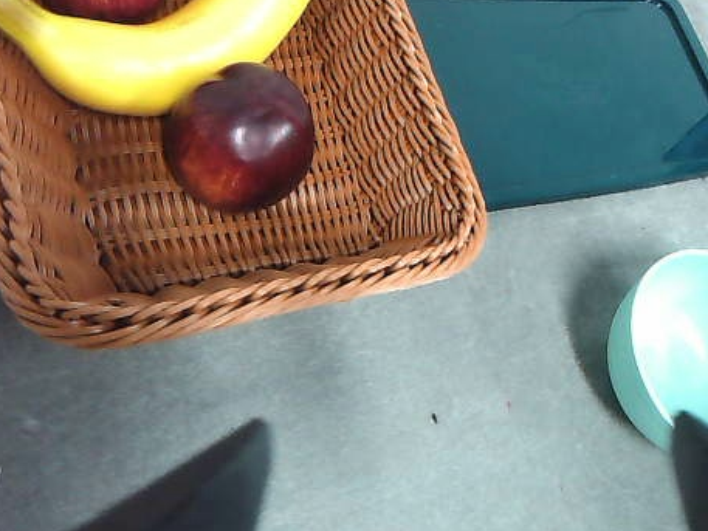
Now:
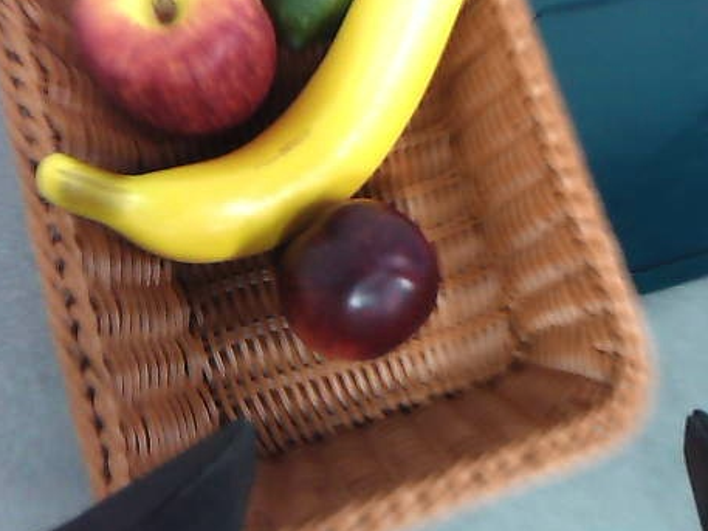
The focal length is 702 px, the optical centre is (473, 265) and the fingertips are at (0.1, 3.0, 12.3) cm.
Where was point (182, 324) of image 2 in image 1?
[70, 171]
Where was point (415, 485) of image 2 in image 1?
[292, 280]
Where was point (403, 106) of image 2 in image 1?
[292, 6]
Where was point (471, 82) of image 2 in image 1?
[343, 15]
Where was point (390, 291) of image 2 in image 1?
[274, 127]
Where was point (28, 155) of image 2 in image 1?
out of view
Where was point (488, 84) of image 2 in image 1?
[358, 13]
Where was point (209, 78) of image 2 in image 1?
out of view
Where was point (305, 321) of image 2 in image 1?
[196, 149]
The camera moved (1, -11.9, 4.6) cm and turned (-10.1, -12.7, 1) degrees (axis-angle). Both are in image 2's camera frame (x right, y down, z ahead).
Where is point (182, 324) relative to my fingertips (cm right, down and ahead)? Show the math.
Match in image 1: (70, 171)
Lens distortion: small
Corrected for the turn = (70, 171) rotated by (10.1, 12.7, -1) degrees = (243, 61)
Parallax in y = 61 - 324 = -263 px
Pixels from centre = 61 - 265 = -204 px
Depth = (focal length * move down - pixels from centre * move ahead) / parallax = (702 * (-11.9) - (-204) * 4.6) / (-263) = (-8353.8 - (-938.4)) / (-263) = -7415.4 / (-263) = 28.2 cm
Right of the camera = (x - centre x) * depth / focal length = (182 - 473) * 28.2 / 702 = -11.7 cm
Down from the camera = (y - centre y) * depth / focal length = (324 - 265) * 28.2 / 702 = 2.4 cm
Offset = (right, down, depth) - fingertips = (-11.7, 2.4, 28.2) - (0.1, 3.0, 12.3) = (-11.8, -0.6, 15.9) cm
Between the fingers? no
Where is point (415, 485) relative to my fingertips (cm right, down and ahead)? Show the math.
Match in image 1: (292, 280)
Lens distortion: small
Corrected for the turn = (292, 280) rotated by (10.1, 12.7, -1) degrees = (450, 158)
Parallax in y = 158 - 485 = -327 px
Pixels from centre = 158 - 265 = -107 px
Depth = (focal length * move down - pixels from centre * move ahead) / parallax = (702 * (-11.9) - (-107) * 4.6) / (-327) = (-8353.8 - (-492.2)) / (-327) = -7861.6 / (-327) = 24.0 cm
Right of the camera = (x - centre x) * depth / focal length = (415 - 473) * 24.0 / 702 = -2.0 cm
Down from the camera = (y - centre y) * depth / focal length = (485 - 265) * 24.0 / 702 = 7.5 cm
Offset = (right, down, depth) - fingertips = (-2.0, 7.5, 24.0) - (0.1, 3.0, 12.3) = (-2.1, 4.5, 11.7) cm
Between the fingers? no
